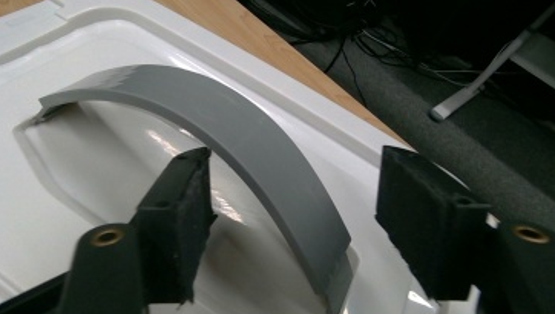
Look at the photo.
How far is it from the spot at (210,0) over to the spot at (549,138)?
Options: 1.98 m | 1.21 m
1.98 m
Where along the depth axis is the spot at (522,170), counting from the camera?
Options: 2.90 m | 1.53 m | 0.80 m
1.53 m
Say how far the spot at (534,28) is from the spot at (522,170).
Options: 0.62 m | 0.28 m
0.62 m
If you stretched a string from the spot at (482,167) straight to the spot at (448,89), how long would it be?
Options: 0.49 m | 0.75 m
0.49 m
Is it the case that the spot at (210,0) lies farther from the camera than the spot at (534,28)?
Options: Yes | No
No
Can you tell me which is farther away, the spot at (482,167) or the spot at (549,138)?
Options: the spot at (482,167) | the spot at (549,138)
the spot at (549,138)
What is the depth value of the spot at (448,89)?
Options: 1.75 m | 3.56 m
1.75 m
